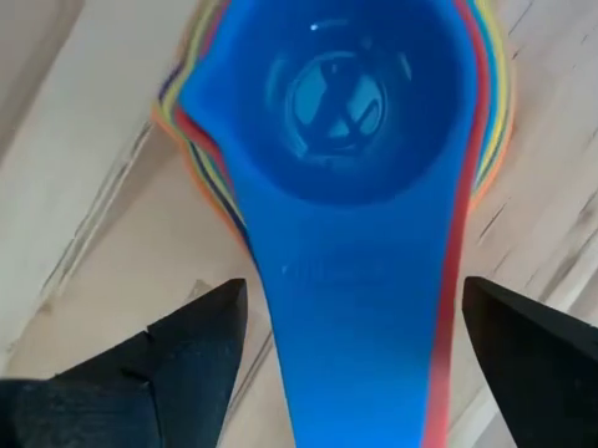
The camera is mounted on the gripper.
### Which is nearer to us in this shot, point (175, 356) or point (228, 362)? Answer in a sentence.
Of point (175, 356) and point (228, 362), the shallower in depth is point (175, 356).

### Which is nearer to us in this shot, point (256, 75) or point (107, 225)? Answer in a sentence.
Of point (256, 75) and point (107, 225), the shallower in depth is point (256, 75).

### Which is nearer to us in this shot, point (410, 100) or point (474, 203)? Answer in a sentence.
Of point (410, 100) and point (474, 203), the shallower in depth is point (410, 100).

### Compute the depth of point (244, 194) in camera coordinates. Use centimetres. Roughly is fine. Answer in a sentence.
The range from the camera to point (244, 194) is 8 centimetres.

